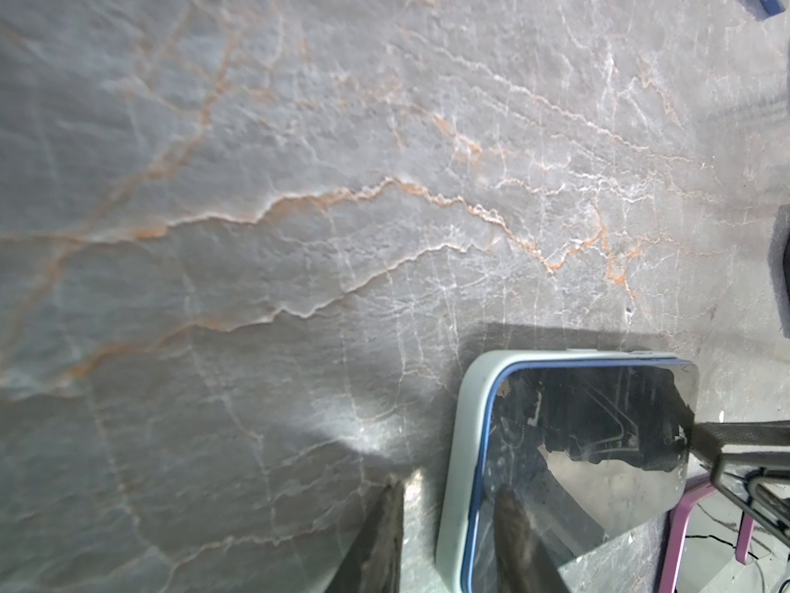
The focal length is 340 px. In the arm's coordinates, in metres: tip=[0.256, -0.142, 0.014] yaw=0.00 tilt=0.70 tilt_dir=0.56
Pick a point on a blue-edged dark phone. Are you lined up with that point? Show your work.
Blue-edged dark phone: at (589, 424)
Where the gripper would land if lowered vertically: (418, 479)
Error right in the image ≈ 0.061 m
Error up in the image ≈ 0.006 m
Image right, in the arm's axes = (cos(yaw), sin(yaw)) = (cos(0.00), sin(0.00)) = (1.000, 0.000)
Image up, in the arm's axes = (-sin(yaw), cos(yaw)) = (0.000, 1.000)
Move = error right × image right + error up × image up = 0.061 × (1.000, 0.000) + 0.006 × (0.000, 1.000) = (0.061, 0.006) m
Target = tip + move = (0.256, -0.142) + (0.061, 0.006) = (0.317, -0.136) m
Distance to move = √(0.061² + 0.006²) = 0.061 m
Lined up (within 0.02 m)? 0.061 ≥ 0.02, so no
